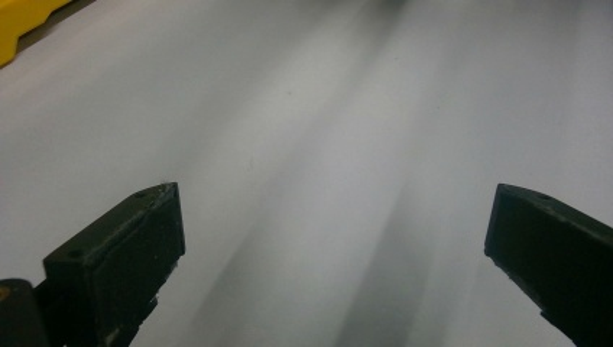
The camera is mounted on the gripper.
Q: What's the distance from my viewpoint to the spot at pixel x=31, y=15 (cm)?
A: 16.3 centimetres
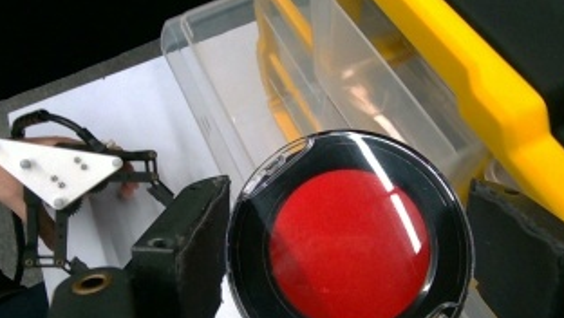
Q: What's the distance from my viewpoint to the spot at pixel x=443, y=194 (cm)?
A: 8.4 centimetres
